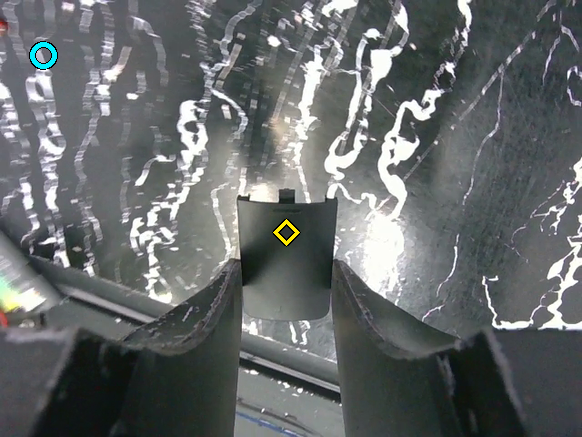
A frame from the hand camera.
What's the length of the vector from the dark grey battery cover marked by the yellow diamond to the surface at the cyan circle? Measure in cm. 33.1 centimeters
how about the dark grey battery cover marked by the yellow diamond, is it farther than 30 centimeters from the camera no
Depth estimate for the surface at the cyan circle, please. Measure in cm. 32.2 centimeters
